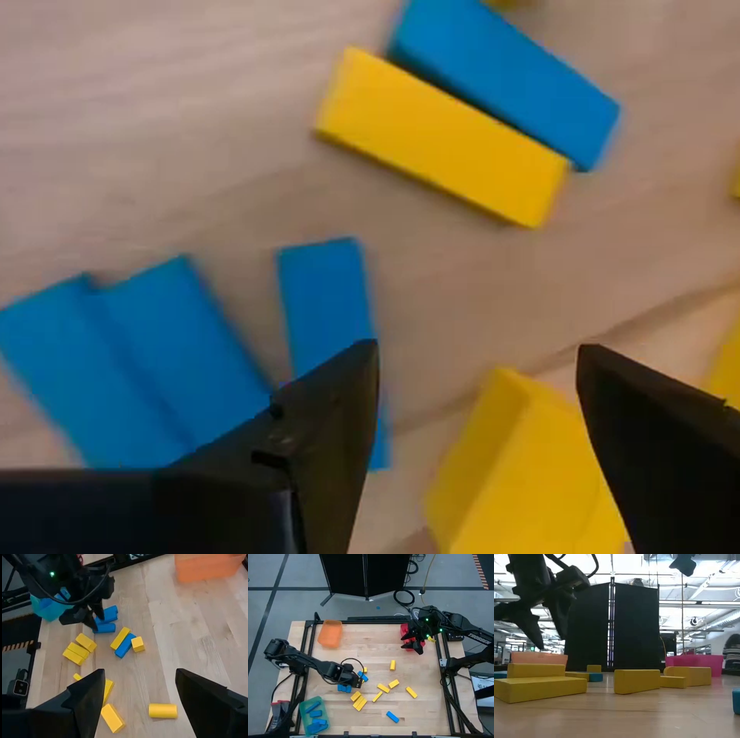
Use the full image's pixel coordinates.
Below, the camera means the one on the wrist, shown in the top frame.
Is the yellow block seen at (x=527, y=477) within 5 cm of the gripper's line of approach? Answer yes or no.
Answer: No.
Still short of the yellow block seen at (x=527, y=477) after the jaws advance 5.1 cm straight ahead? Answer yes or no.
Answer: No.
